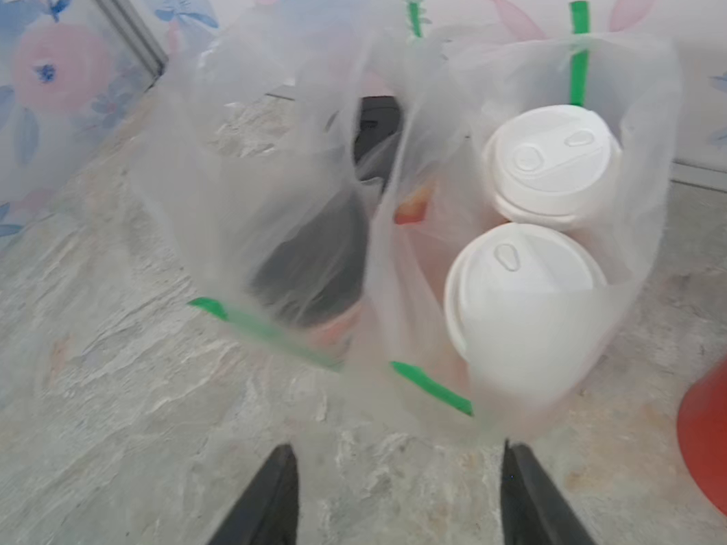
(1) is the white lid at (554, 151) left of the jaws
Solution: no
